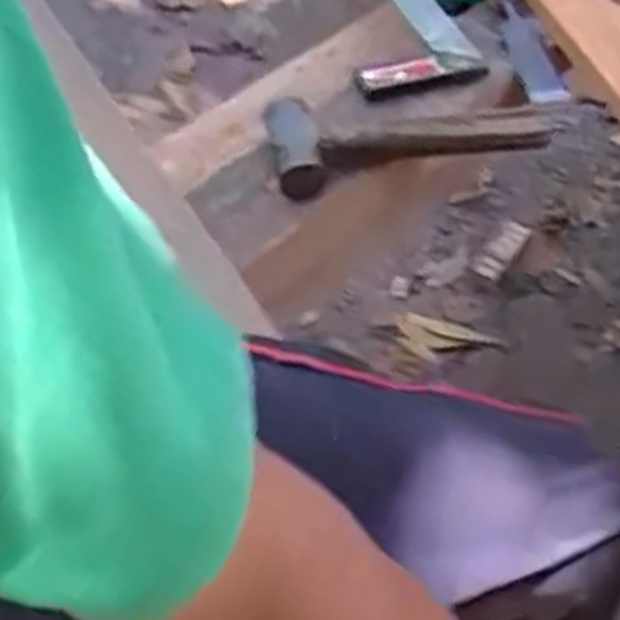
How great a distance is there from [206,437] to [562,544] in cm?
24.6

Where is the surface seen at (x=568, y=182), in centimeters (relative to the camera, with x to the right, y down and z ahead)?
(39.4, -19.3, 156.1)

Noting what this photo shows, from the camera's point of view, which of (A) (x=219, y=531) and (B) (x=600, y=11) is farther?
(B) (x=600, y=11)

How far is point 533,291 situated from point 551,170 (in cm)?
27.7

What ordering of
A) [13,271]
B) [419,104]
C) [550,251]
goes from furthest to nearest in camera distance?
[550,251] → [419,104] → [13,271]

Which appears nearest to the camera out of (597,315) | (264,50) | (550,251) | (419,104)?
(419,104)

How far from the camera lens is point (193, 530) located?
28.4 centimetres

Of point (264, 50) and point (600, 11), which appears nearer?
point (600, 11)

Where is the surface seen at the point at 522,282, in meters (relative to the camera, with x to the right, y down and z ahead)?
(0.291, -0.037, 1.412)

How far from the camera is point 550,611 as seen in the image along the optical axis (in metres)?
0.493

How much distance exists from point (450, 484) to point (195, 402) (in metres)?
0.225

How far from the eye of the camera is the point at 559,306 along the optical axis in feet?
4.516

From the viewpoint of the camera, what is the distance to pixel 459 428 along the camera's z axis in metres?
0.489

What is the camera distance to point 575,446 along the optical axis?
1.685ft

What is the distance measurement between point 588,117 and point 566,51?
64.5cm

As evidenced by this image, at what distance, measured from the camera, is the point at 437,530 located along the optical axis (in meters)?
0.479

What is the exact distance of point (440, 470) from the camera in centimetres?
48.2

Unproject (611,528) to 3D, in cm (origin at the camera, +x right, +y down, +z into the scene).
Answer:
(14.1, 10.2, 48.6)

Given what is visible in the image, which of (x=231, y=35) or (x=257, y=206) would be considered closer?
(x=257, y=206)

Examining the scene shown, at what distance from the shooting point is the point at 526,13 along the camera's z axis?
0.984 metres

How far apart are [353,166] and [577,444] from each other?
382mm

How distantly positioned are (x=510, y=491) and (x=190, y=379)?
0.774ft

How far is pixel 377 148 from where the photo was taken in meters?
0.833
